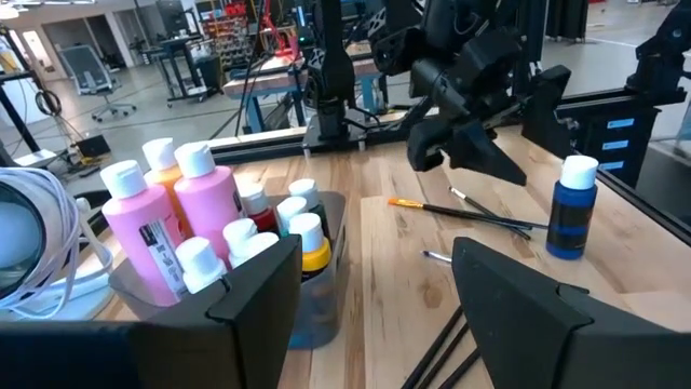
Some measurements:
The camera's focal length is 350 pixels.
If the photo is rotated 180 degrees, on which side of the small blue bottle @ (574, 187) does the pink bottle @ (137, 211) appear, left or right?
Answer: right
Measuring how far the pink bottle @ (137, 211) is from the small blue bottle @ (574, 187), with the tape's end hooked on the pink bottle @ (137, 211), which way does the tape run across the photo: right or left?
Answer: right
